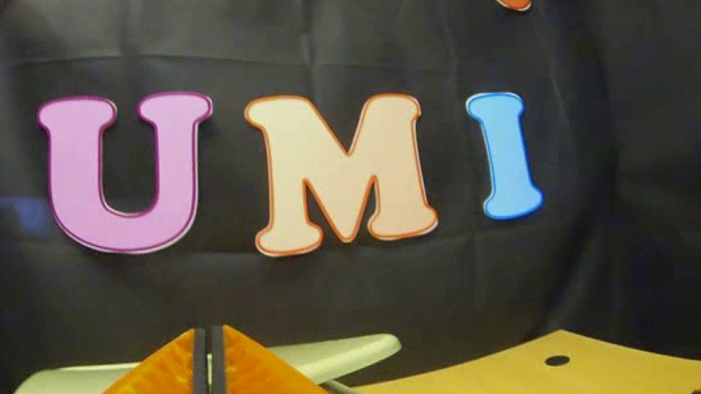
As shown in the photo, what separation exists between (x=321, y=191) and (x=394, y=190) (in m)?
0.136

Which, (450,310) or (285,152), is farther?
(450,310)

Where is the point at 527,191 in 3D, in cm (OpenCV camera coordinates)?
(39.1, 0.0, 85.7)

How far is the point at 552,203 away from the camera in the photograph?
0.884 meters

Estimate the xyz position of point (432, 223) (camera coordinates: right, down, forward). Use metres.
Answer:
(0.153, 0.056, 0.768)

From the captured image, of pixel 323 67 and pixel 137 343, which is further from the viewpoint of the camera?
pixel 323 67

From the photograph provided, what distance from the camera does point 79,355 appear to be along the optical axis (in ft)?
1.807

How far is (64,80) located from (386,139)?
1.874 ft

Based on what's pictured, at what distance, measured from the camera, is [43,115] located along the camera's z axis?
52.5 cm

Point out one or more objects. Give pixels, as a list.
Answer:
- bin lid (344,351)

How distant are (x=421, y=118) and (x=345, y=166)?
0.625 ft

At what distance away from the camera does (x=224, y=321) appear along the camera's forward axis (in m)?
0.638

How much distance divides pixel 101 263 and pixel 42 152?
0.230m

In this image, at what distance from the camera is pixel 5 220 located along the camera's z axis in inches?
19.84

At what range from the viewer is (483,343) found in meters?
0.827

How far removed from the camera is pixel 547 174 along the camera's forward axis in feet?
2.888

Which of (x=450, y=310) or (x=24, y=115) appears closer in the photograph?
(x=24, y=115)

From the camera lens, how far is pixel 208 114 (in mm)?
629
